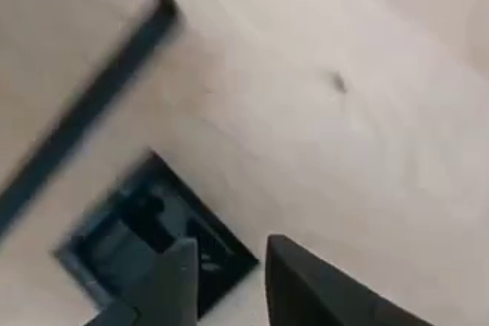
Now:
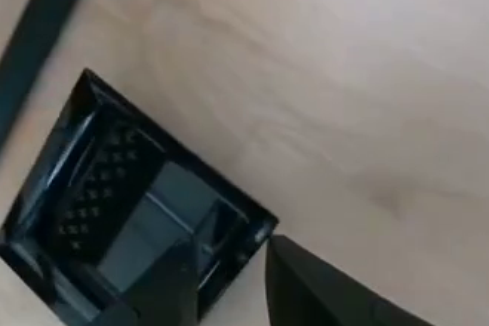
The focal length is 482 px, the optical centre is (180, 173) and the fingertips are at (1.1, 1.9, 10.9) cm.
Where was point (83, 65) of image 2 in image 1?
[144, 145]
